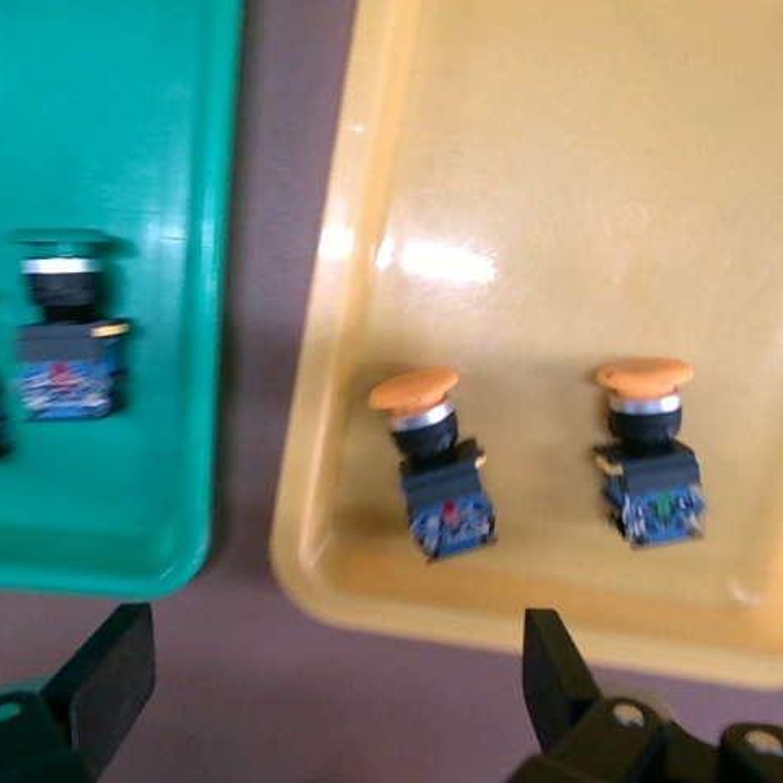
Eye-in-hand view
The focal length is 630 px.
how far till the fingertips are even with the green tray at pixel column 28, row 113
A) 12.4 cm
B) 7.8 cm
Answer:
A)
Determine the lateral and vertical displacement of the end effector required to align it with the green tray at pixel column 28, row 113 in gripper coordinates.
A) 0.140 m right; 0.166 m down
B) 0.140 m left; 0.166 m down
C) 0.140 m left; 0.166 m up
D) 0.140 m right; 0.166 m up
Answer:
C)
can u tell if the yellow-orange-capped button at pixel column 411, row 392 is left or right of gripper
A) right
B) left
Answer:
A)
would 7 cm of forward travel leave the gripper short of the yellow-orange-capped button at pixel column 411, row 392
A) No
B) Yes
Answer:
B)
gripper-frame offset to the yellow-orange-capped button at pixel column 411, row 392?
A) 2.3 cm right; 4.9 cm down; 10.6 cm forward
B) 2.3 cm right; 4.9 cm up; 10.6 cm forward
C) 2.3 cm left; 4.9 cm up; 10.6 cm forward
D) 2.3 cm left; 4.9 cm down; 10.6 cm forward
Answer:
B)
